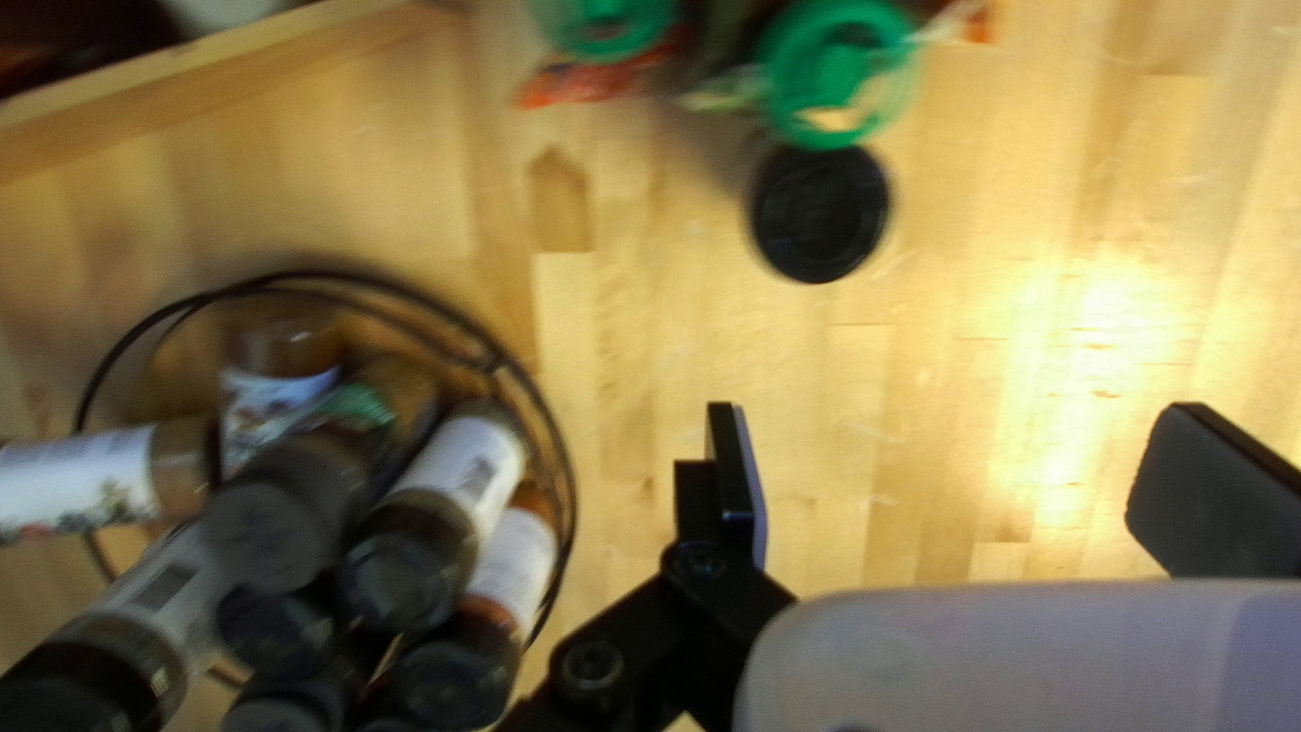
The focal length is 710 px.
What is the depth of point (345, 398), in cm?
28.2
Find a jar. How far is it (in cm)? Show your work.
Position in the image: (818, 214)
Opposite edges: (747, 213), (888, 216)
Apparent size = sqrt((888 - 747)^2 + (216 - 213)^2) = 141 px
Physical size: about 4.2 cm
Distance from the camera = focal length * physical size / apparent size = 710 * 4.2 / 141 = 21.1 cm
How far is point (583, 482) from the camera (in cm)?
37.8
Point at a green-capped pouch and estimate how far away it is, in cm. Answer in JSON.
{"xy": [836, 68], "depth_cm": 15.1}
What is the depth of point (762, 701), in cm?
7.2
